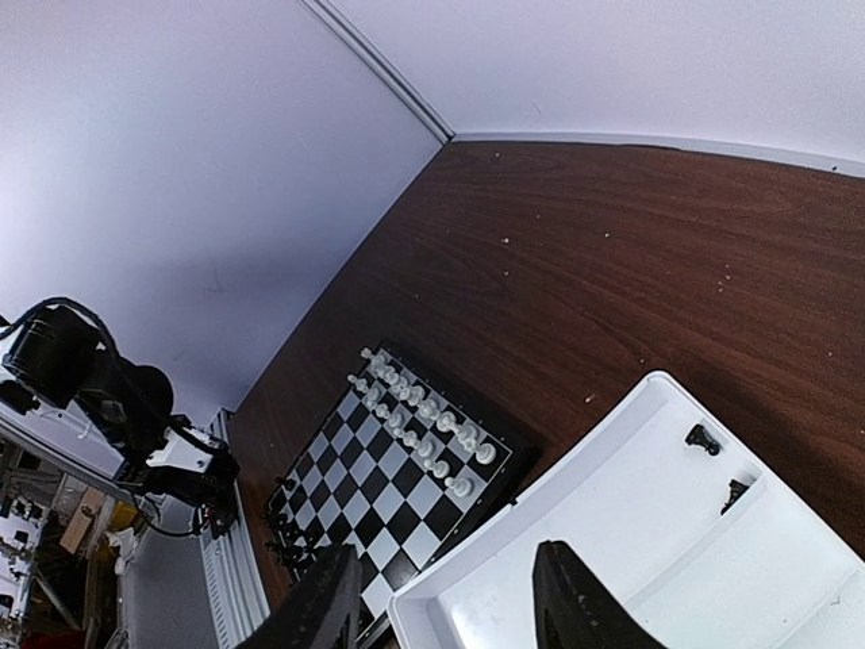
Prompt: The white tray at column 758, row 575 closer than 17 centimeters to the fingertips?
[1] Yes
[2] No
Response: 2

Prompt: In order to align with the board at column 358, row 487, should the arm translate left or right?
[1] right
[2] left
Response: 2

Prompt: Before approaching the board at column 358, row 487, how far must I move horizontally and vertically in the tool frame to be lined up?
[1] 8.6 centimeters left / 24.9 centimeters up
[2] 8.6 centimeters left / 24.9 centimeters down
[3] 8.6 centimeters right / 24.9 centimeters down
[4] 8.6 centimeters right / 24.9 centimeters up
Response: 2

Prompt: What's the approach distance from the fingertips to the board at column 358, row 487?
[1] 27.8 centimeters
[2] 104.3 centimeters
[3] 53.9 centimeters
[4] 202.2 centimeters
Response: 1

